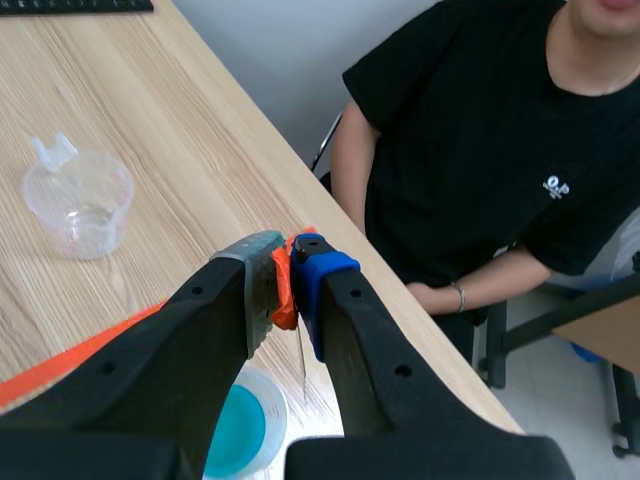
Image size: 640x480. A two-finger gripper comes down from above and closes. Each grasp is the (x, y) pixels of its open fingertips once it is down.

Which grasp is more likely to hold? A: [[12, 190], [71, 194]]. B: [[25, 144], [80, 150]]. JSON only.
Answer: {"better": "A", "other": "off_balance"}

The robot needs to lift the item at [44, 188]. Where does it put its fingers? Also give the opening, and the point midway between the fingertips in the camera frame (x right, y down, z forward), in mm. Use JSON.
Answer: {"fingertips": [[1, 212], [74, 209]], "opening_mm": 59, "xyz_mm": [-279, -26, 376]}

